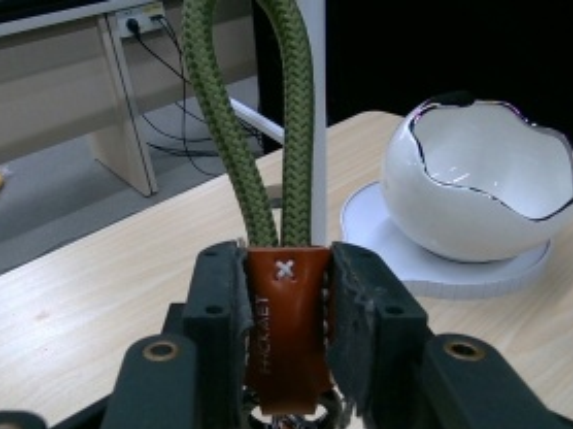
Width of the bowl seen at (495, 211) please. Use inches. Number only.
4.8

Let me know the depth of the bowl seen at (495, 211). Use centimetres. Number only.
27.4

